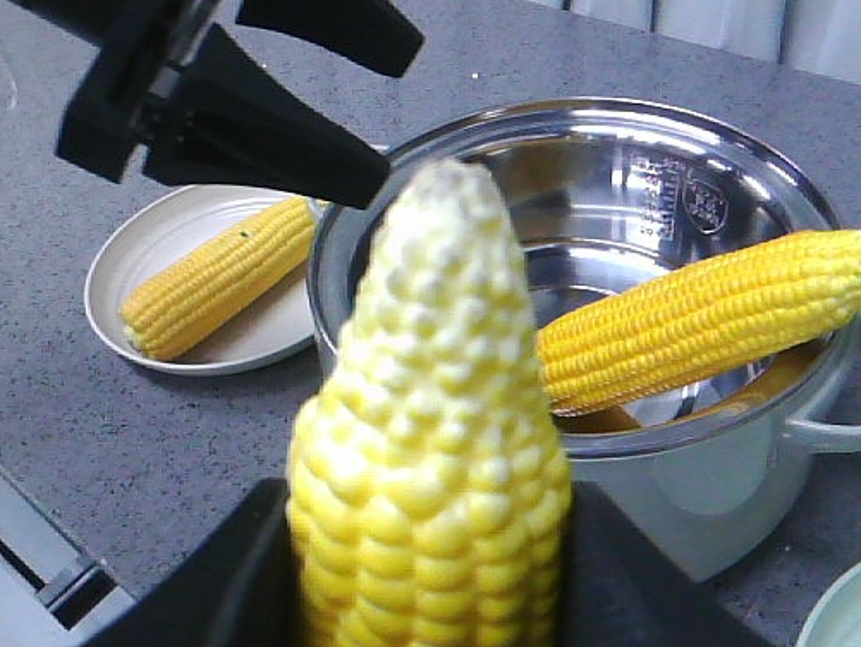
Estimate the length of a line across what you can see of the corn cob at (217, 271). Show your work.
Physical size ~ 4.6 cm
Endpoints: (201, 246), (241, 308)
Apparent size = sqrt((241 - 201)**2 + (308 - 246)**2) = 74 px
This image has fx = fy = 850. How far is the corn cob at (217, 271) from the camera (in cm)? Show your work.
Distance = focal length * physical size / apparent size = 850 * 4.6 / 74 = 52.8 cm
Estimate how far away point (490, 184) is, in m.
0.10
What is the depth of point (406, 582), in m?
0.10
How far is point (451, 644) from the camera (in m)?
0.10
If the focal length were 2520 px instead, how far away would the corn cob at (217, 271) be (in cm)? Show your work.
Distance = focal length * physical size / apparent size = 2520 * 4.6 / 74 = 156.6 cm
